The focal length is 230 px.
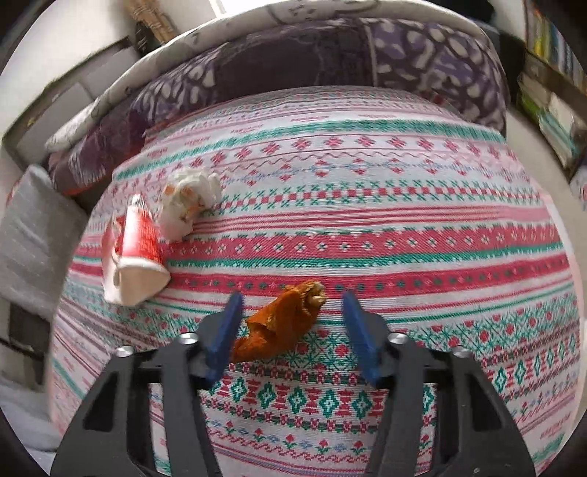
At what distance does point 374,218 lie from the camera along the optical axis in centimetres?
14.2

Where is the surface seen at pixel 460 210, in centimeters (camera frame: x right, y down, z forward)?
(11.8, -2.1, 12.8)

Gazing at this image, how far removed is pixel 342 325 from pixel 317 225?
67mm

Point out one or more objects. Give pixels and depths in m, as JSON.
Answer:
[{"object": "cloth", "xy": [404, 239], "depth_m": 0.130}, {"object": "crushed red-and-white paper cup", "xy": [136, 250], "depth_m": 0.143}, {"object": "crumpled tissue", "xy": [191, 198], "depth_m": 0.162}]

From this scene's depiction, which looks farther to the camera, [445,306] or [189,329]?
[189,329]

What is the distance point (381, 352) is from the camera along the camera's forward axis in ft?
0.232

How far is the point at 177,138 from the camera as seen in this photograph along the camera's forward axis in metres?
0.262

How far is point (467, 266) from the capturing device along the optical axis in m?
0.110

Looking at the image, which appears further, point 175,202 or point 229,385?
point 175,202

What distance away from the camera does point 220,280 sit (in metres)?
0.149

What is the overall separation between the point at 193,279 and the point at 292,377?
0.100 m

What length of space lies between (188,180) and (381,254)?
0.150 m

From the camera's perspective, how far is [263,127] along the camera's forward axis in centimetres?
22.0

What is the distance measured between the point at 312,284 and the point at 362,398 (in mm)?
69

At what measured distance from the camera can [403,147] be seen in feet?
0.548

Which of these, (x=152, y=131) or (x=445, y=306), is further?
(x=152, y=131)

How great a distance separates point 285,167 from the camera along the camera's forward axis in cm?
18.1

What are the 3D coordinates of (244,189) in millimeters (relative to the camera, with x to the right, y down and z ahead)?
(-41, -42, 184)
